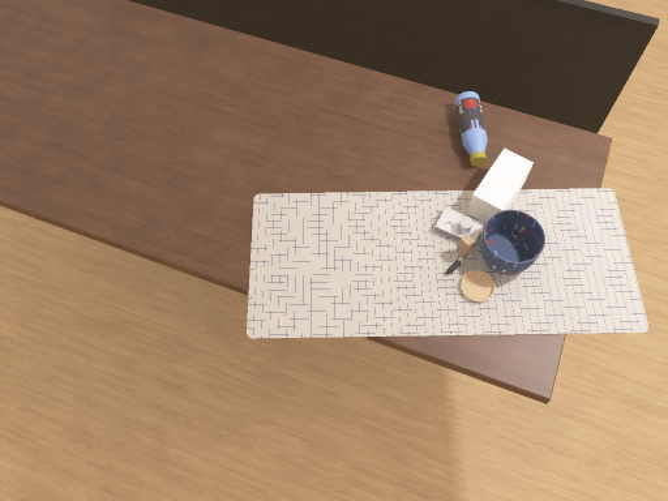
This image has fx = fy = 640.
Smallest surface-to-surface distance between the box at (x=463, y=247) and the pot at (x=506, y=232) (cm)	1.3 cm
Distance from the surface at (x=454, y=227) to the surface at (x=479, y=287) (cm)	11.9 cm
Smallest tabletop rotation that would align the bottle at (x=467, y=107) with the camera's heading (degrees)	2°
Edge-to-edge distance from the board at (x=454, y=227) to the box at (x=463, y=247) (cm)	0.8 cm
